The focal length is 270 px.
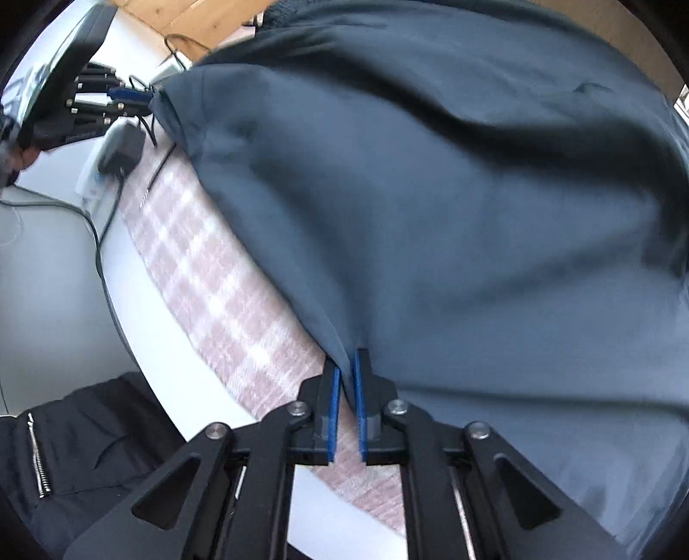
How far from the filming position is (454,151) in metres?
0.124

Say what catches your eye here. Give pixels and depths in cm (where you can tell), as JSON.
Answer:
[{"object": "black adapter", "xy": [121, 149]}, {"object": "trousers", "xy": [452, 216], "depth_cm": 12.3}, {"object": "black zipped garment", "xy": [65, 465]}]

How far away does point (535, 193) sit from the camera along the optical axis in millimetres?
111

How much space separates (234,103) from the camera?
0.140 metres

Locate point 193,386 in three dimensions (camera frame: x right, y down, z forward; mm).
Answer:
(-104, 67, 153)

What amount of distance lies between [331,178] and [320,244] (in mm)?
35

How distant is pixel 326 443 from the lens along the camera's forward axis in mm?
66

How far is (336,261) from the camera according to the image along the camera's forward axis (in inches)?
5.11

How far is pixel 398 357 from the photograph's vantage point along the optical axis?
0.394 ft

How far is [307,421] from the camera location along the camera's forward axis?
75mm

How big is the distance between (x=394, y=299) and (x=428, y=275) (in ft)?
0.066

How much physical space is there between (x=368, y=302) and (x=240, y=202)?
0.309 ft

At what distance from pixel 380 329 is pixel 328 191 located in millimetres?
73

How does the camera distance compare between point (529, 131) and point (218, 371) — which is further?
point (218, 371)

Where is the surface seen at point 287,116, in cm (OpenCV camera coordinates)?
(-3.4, -10.4, 13.3)

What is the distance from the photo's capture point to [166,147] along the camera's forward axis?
19.6 centimetres

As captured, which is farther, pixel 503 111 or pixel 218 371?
pixel 218 371
